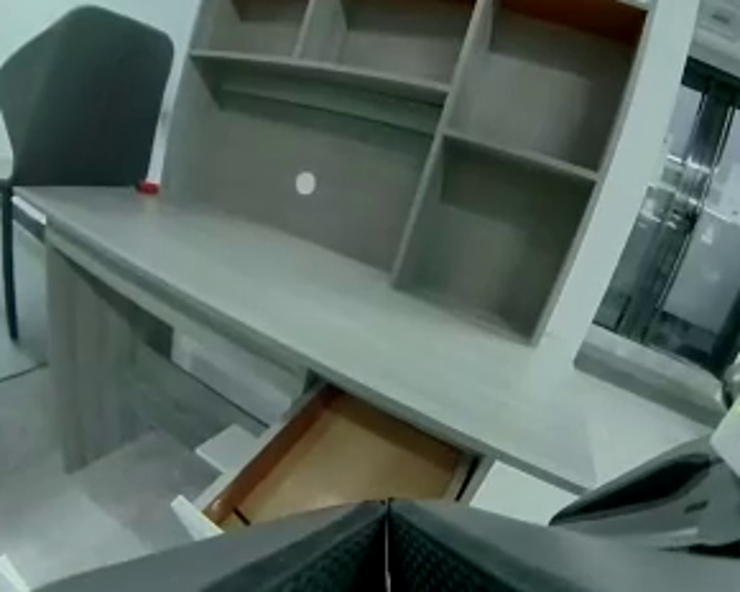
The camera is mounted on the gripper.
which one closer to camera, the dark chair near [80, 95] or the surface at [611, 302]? The dark chair near [80, 95].
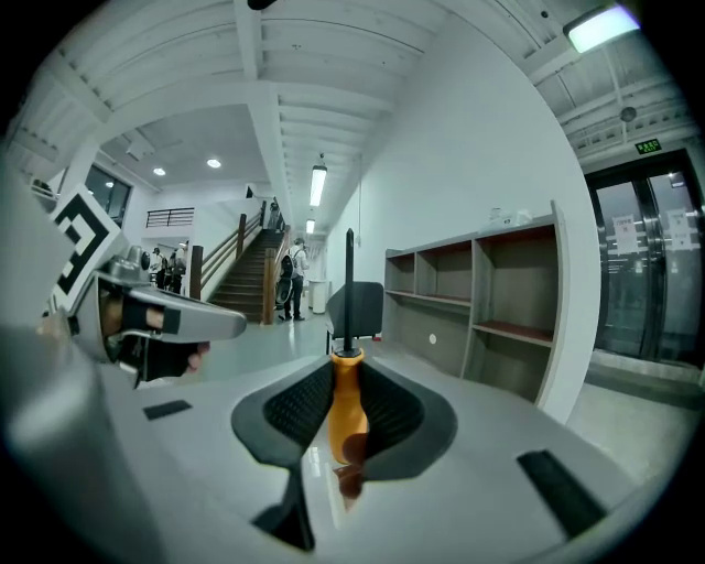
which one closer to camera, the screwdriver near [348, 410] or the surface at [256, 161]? The screwdriver near [348, 410].
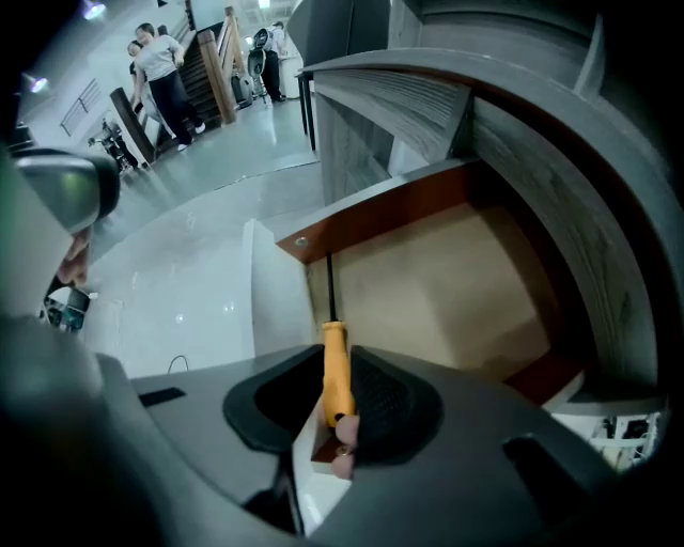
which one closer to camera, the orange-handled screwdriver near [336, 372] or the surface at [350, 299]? The orange-handled screwdriver near [336, 372].
